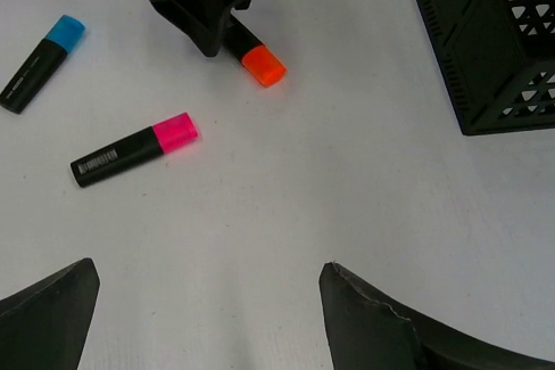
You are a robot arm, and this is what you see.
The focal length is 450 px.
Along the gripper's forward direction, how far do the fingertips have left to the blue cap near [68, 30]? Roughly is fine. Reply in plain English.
For the fingertips to be even with the blue cap near [68, 30], the arm must advance 12 in.
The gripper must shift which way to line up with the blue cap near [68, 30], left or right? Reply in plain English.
In the photo, the blue cap near [68, 30] is found to the left of the gripper.
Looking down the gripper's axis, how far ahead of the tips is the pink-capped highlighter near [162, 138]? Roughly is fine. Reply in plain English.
The axial distance from the jaws to the pink-capped highlighter near [162, 138] is 8 in.
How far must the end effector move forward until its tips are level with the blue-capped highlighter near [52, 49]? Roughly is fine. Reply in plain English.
Along the tool axis, the blue-capped highlighter near [52, 49] sits beyond the tool tip by 11 in.
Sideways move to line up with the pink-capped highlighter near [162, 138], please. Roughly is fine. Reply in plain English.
To line the gripper up with the pink-capped highlighter near [162, 138], it needs to move 2 in left.
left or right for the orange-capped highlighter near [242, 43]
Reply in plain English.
With respect to the fingers, the orange-capped highlighter near [242, 43] is located on the right.
